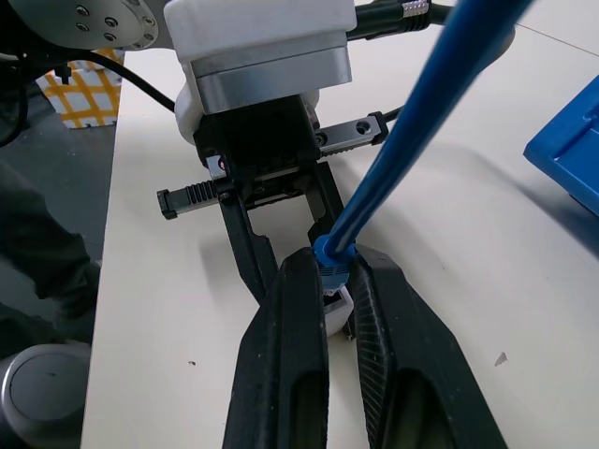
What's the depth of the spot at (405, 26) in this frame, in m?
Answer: Somewhere near 0.136 meters.
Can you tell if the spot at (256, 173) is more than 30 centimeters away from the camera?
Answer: no
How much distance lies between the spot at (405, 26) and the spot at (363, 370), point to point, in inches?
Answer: I'd say 4.9 inches.
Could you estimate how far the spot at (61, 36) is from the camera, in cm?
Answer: Roughly 16.9 centimeters from the viewpoint.
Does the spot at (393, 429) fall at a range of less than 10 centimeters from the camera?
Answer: yes
